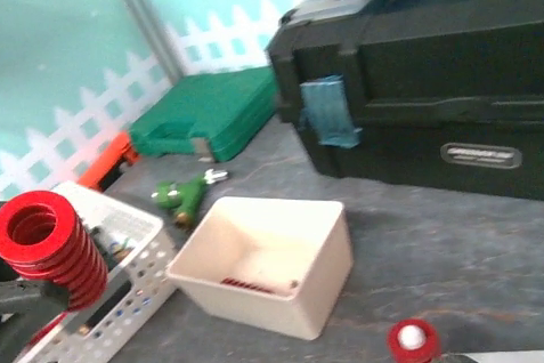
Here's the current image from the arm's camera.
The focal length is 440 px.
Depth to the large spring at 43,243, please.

14.9 centimeters

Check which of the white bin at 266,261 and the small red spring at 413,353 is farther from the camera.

the white bin

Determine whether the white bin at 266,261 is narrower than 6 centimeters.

no

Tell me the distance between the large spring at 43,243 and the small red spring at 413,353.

22.0 centimeters

